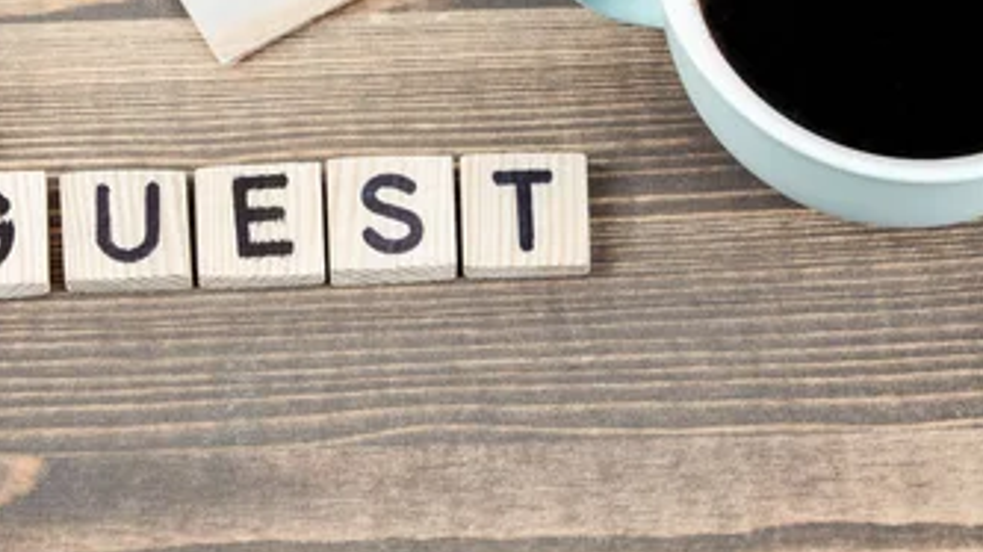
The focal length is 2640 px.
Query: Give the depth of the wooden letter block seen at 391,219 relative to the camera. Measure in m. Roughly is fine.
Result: 0.62 meters
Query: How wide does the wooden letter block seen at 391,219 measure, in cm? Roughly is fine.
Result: 3 centimeters
